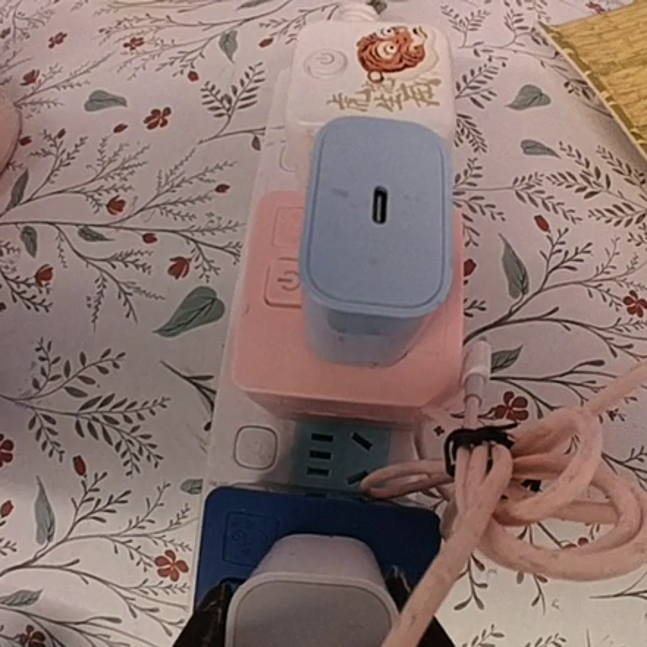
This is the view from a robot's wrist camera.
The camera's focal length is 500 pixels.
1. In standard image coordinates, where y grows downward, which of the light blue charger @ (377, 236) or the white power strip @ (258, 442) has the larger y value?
the white power strip
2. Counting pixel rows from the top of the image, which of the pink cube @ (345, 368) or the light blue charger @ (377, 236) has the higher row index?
the pink cube
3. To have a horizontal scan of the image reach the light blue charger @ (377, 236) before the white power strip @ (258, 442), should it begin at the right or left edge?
right
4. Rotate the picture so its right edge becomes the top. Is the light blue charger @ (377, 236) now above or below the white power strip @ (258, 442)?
above
